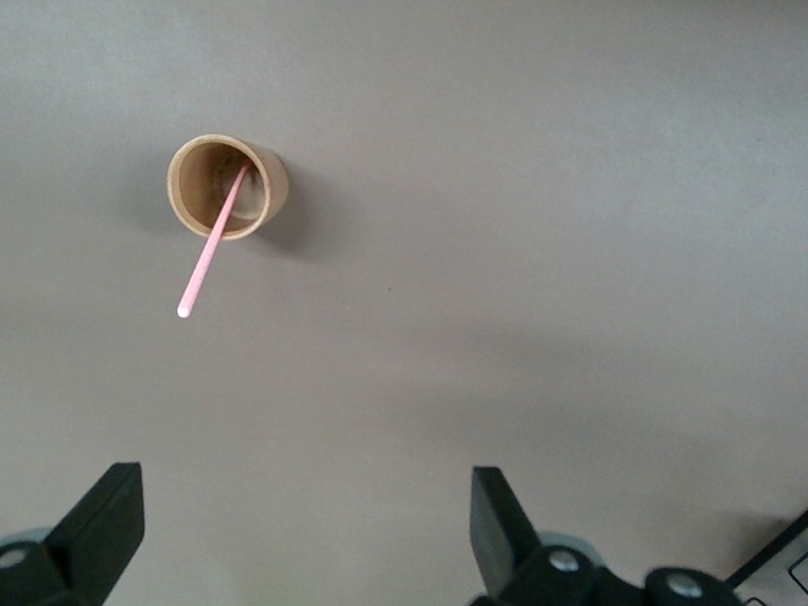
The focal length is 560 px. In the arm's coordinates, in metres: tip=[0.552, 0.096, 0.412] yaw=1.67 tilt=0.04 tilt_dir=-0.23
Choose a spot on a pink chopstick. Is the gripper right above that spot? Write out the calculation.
Pink chopstick: pixel (188, 302)
Where the gripper would land: (340, 271)
Offset right in the image: about -0.103 m
Offset up in the image: about 0.007 m, after correcting for the viewing angle (in raw pixels, the point is below the landing spot)
Image right, in the arm's axes = (cos(yaw), sin(yaw)) = (cos(1.67), sin(1.67)) = (-0.099, 0.995)
Image up, in the arm's axes = (-sin(yaw), cos(yaw)) = (-0.995, -0.099)
Move = offset right * image right + offset up * image up = -0.103 * (-0.099, 0.995) + 0.007 * (-0.995, -0.099) = (0.003, -0.103) m
New position = tip + move = (0.552, 0.096) + (0.003, -0.103) = (0.555, -0.007) m
Distance to move = sqrt(0.003^2 + (-0.103)^2) = 0.103 m
Lined up (within 0.02 m)? 0.103 >= 0.02, so no
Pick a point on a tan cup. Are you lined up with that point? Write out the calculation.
Tan cup: pixel (204, 169)
Where the gripper would land: (340, 271)
Offset right in the image: about -0.120 m
Offset up in the image: about 0.103 m
Image right, in the arm's axes = (cos(yaw), sin(yaw)) = (cos(1.67), sin(1.67)) = (-0.099, 0.995)
Image up, in the arm's axes = (-sin(yaw), cos(yaw)) = (-0.995, -0.099)
Move = offset right * image right + offset up * image up = -0.120 * (-0.099, 0.995) + 0.103 * (-0.995, -0.099) = (-0.091, -0.130) m
New position = tip + move = (0.552, 0.096) + (-0.091, -0.130) = (0.461, -0.034) m
Distance to move = sqrt((-0.091)^2 + (-0.130)^2) = 0.159 m
Lined up (within 0.02 m)? 0.159 >= 0.02, so no
